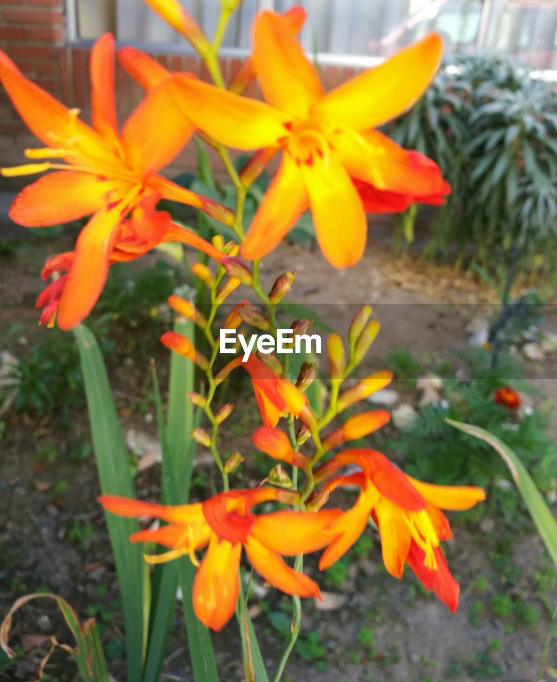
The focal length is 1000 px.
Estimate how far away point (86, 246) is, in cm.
19.9
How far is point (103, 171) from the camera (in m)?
0.21
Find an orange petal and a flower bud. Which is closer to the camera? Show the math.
Orange petal: at (385, 87), depth ≈ 19.0 cm
Flower bud: at (364, 389), depth ≈ 22.8 cm
Comparison: 19.0 < 22.8
Closer to the camera: orange petal
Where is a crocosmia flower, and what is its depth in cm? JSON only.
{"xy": [323, 138], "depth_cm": 20.0}
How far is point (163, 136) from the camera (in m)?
0.19
